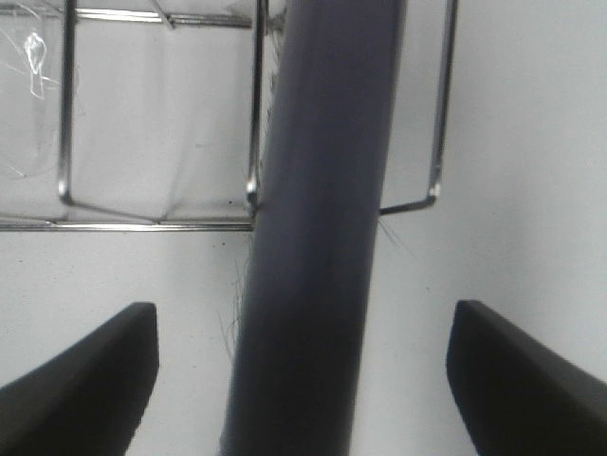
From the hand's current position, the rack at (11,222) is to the left.
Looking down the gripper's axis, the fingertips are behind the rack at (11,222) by 8.3 cm.
